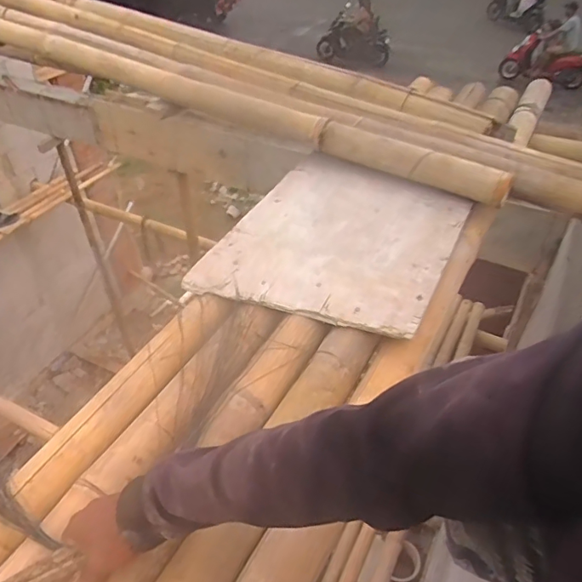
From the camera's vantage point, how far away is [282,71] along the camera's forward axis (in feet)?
4.291

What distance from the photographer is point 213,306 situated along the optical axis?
2.662 ft

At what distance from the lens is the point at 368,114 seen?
1.113 metres

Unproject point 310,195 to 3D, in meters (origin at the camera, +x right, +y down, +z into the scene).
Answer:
(0.040, -0.191, 1.016)

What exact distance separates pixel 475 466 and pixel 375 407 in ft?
0.326

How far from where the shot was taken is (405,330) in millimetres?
727

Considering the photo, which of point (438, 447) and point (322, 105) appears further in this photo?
point (322, 105)

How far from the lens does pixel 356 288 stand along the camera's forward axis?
816mm

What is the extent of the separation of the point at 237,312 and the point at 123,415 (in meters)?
0.226

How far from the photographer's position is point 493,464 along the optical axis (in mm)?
270

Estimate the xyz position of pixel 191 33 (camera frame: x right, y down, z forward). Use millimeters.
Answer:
(-278, -721, 1426)

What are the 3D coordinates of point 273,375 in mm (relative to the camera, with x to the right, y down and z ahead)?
(-25, 120, 720)

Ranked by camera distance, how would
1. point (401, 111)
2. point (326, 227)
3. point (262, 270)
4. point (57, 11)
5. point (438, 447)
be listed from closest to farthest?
point (438, 447), point (262, 270), point (326, 227), point (401, 111), point (57, 11)

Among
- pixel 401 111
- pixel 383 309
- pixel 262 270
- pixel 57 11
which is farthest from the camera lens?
pixel 57 11

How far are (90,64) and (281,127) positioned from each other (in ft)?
2.093

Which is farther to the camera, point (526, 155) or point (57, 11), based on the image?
point (57, 11)

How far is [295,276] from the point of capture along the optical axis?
84.4 cm

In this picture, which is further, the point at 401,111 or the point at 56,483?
the point at 401,111

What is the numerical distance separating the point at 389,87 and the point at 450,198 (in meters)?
0.365

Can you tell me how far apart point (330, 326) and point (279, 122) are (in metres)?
0.568

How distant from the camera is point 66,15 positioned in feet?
5.251

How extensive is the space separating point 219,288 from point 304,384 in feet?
0.765

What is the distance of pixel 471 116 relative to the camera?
1100mm
